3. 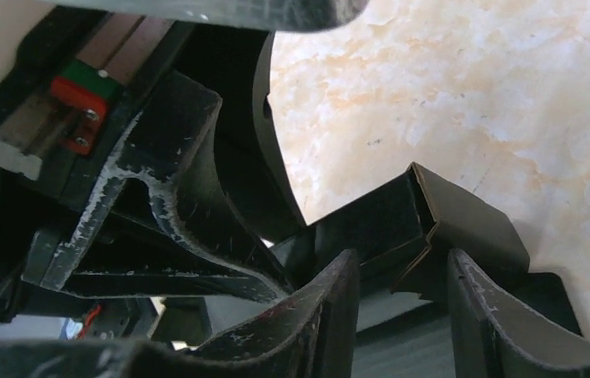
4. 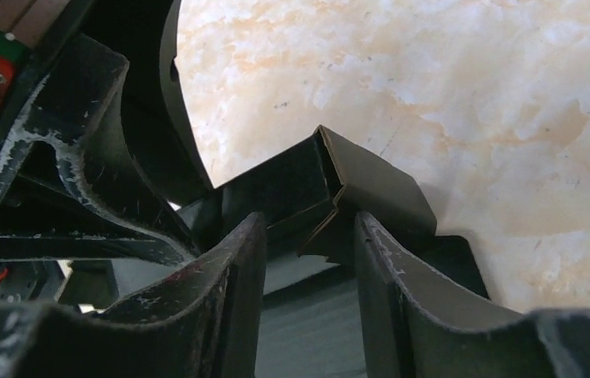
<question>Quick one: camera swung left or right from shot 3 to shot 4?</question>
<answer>right</answer>
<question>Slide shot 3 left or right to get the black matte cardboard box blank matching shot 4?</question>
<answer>left</answer>
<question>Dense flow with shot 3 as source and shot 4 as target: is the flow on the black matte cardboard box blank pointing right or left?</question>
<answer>left</answer>
